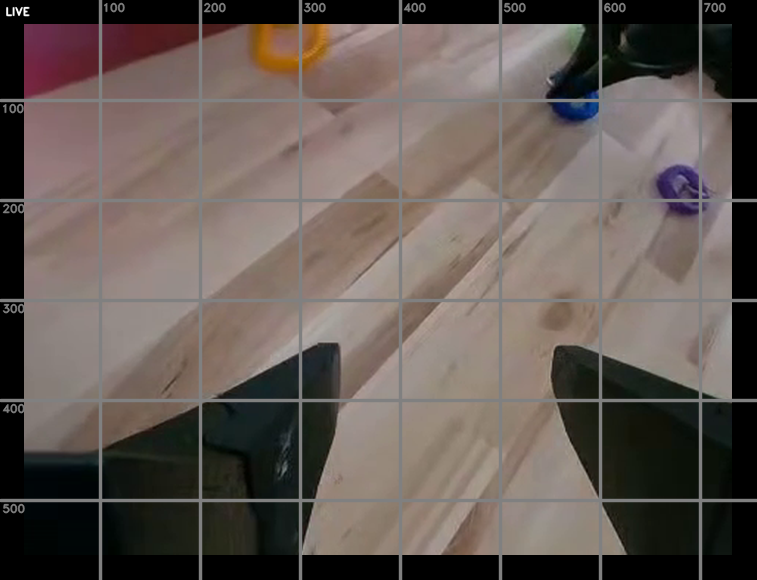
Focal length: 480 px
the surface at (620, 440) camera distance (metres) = 0.079
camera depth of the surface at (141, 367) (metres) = 0.209
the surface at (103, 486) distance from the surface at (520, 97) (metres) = 0.390
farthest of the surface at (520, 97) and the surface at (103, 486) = surface at (520, 97)
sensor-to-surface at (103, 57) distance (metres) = 0.256
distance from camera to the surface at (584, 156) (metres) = 0.367
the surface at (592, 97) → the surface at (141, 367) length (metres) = 0.354
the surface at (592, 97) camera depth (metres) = 0.358
